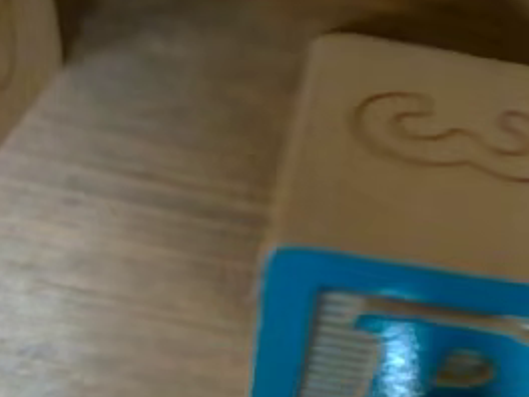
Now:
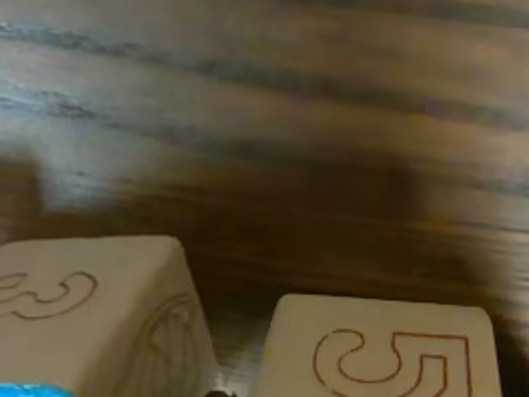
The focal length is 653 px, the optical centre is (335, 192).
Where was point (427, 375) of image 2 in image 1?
moved
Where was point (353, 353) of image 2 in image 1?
moved
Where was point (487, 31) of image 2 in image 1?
out of view
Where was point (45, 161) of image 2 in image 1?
out of view
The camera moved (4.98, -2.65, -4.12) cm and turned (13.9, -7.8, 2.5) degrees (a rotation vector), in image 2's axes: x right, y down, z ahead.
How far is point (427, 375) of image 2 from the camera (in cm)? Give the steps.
Match in image 1: it moved, so can't triangulate
Depth by eye ≈ 7.8 cm
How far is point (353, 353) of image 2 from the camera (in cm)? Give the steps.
Match in image 1: it moved, so can't triangulate
Depth by eye ≈ 8.1 cm
